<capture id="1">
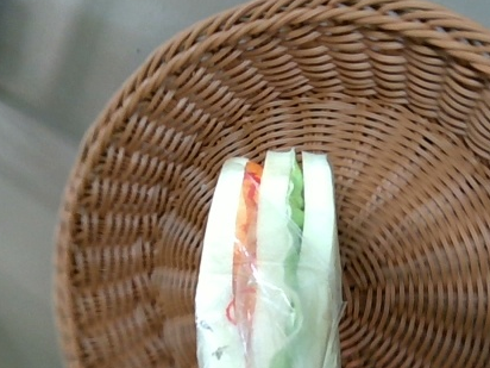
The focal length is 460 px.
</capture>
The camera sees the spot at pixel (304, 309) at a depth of 13.0 cm.
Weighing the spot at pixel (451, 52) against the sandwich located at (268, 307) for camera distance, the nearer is the sandwich located at (268, 307).
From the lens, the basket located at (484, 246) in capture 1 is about 22.1 cm away.
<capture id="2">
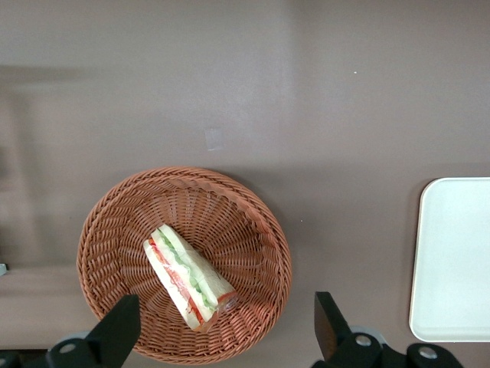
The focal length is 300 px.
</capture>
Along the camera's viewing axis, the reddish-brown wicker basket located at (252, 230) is 44.1 cm out.
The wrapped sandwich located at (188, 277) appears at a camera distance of 37.0 cm.
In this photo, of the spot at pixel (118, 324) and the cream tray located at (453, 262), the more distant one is the cream tray located at (453, 262).
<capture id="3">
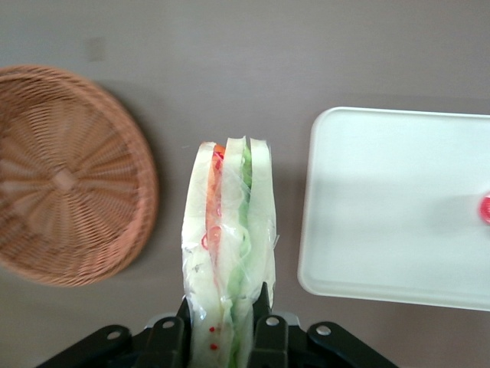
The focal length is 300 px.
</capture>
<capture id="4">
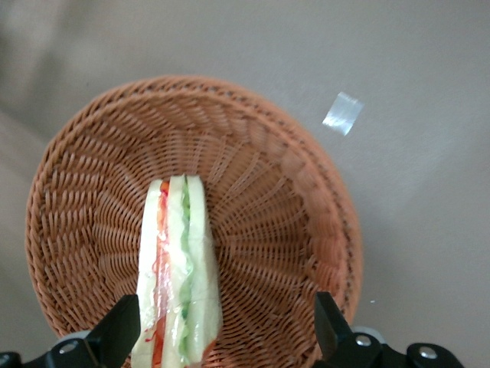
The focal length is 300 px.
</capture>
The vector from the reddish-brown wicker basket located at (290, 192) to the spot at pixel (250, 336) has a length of 14.5 cm.
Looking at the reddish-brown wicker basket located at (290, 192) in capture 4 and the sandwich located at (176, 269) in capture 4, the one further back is the reddish-brown wicker basket.
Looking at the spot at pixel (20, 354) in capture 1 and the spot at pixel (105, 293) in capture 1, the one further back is the spot at pixel (20, 354) in capture 1.
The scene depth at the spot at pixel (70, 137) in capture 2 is 43.5 cm.
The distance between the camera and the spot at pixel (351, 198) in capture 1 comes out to 24.9 cm.
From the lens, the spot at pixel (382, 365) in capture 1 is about 23.9 cm away.
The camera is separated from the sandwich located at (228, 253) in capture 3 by 12.6 cm.
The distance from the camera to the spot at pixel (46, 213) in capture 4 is 27.2 cm.
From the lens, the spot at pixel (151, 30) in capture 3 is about 38.6 cm away.
